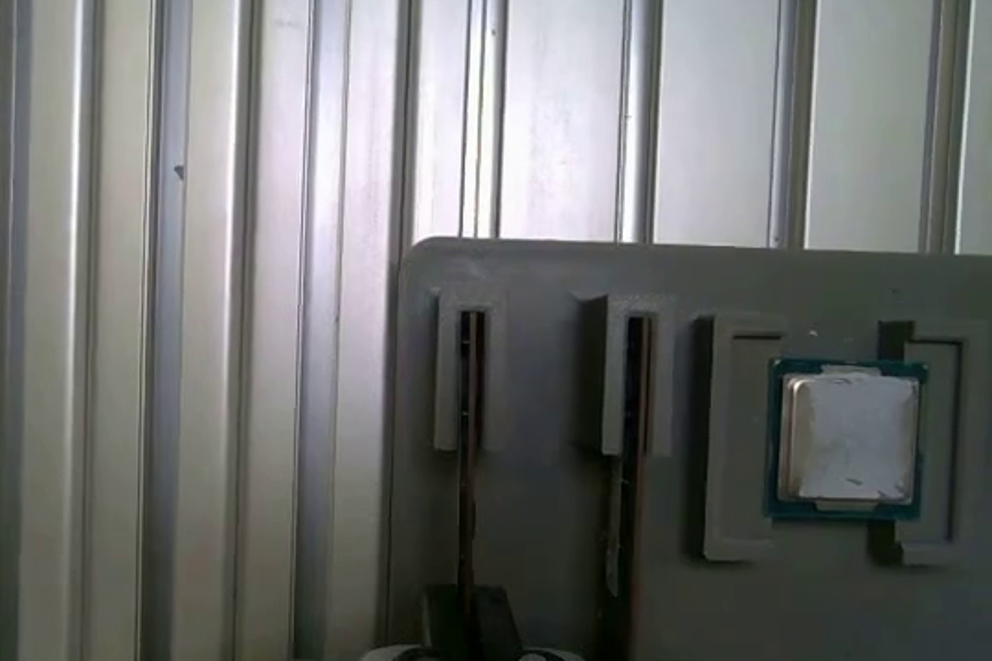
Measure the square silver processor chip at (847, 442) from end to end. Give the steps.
Physical span ≈ 3.3 cm
Opposite edges: (845, 508), (851, 368)
Span in the image = √((851 - 845)² + (508 - 368)²) = 140 px
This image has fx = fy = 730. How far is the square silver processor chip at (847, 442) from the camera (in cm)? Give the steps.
Depth = focal length × physical span / span in the image = 730 × 3.3 / 140 = 17.2 cm
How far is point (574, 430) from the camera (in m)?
0.177
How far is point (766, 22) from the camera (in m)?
0.182
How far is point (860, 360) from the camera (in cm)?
16.8
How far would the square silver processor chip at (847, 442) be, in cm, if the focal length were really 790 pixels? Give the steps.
Depth = focal length × physical span / span in the image = 790 × 3.3 / 140 = 18.6 cm
